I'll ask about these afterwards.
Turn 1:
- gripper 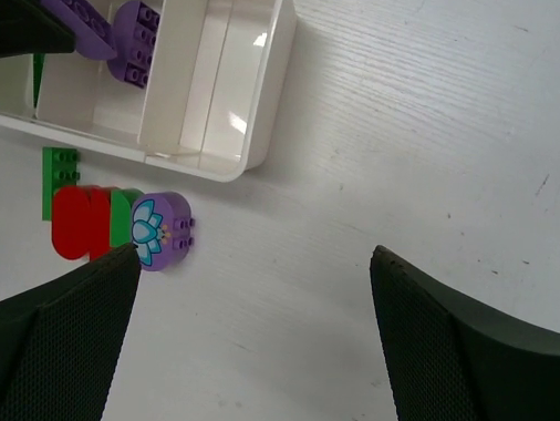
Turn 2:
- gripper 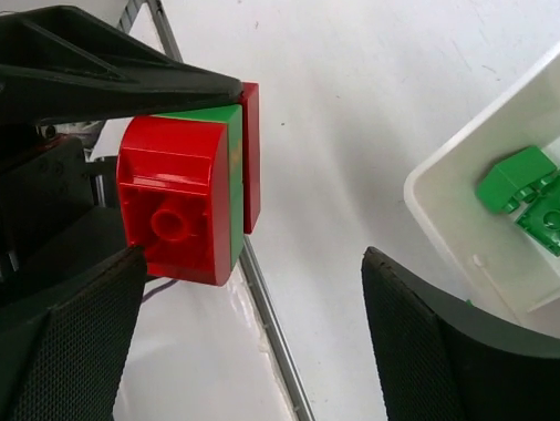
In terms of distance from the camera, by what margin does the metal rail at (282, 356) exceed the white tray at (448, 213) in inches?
9.3 inches
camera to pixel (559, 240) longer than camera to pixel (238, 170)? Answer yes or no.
yes
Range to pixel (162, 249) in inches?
6.1 inches
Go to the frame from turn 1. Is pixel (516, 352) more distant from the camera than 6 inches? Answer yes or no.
no
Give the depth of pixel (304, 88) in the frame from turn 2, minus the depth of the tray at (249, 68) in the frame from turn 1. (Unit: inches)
3.1 inches
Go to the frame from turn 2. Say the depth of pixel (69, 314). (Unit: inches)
3.6 inches
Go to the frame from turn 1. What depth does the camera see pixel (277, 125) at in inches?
13.7 inches
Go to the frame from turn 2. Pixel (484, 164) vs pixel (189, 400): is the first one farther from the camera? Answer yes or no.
no
